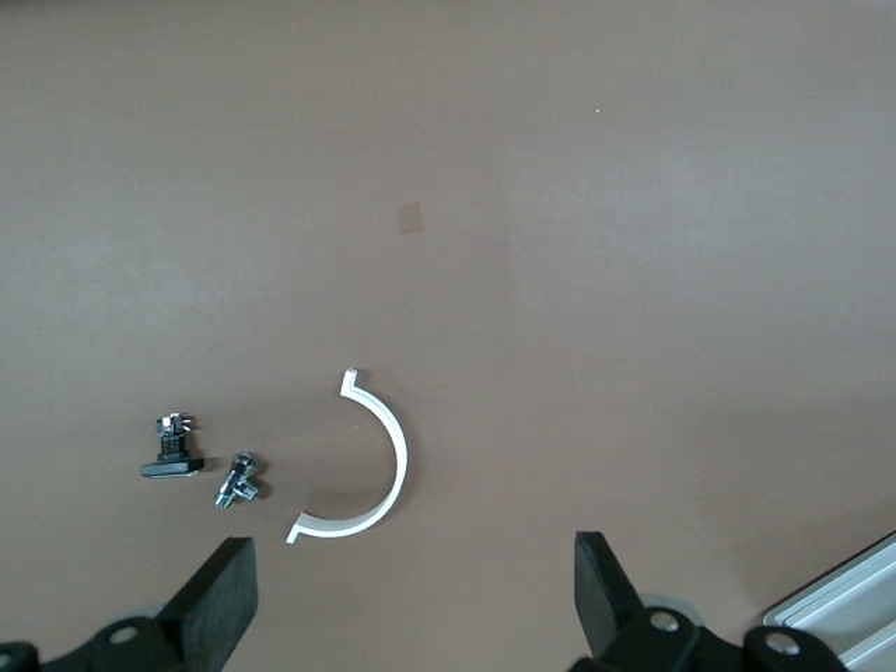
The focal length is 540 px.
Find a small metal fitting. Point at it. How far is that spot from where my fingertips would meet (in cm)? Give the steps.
Where the fingertips would meet: pixel (418, 547), depth ≈ 16.4 cm
Small metal fitting: pixel (238, 482), depth ≈ 57.1 cm
Forward = object depth - fingertip depth = 57.1 - 16.4 = 40.7 cm
Right of the fingertips ≈ -21.5 cm
Down from the fingertips ≈ 8.6 cm
Straight-line distance = √(forward² + right² + down²) = √(40.7² + (-21.5)² + 8.6²) = 46.8 cm
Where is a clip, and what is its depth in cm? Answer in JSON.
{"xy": [401, 454], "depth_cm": 56.1}
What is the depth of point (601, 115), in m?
0.536
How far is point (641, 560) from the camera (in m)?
0.573
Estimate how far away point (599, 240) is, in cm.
54.7
